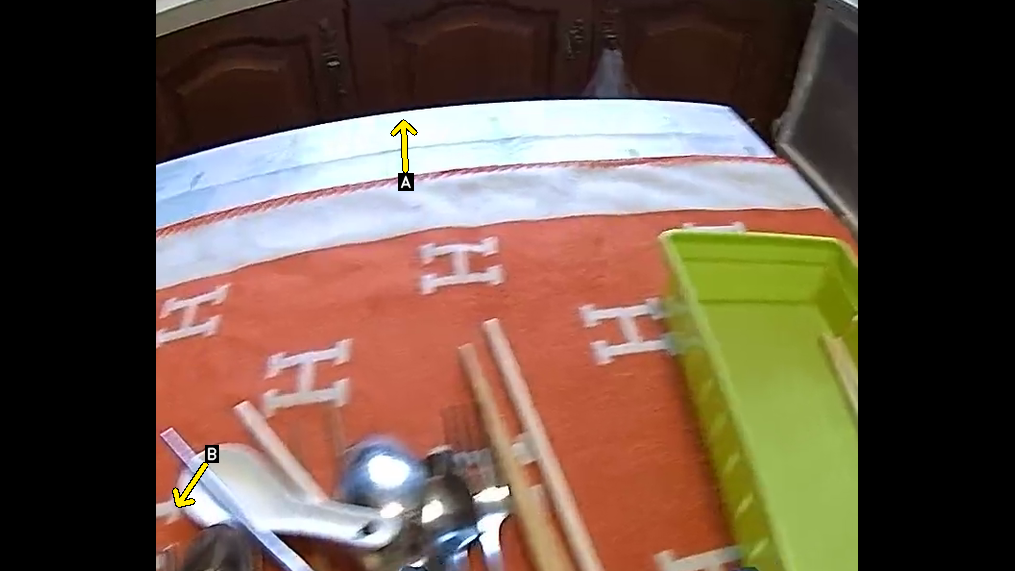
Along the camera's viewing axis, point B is 23.9 cm out.
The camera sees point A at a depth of 52.2 cm.
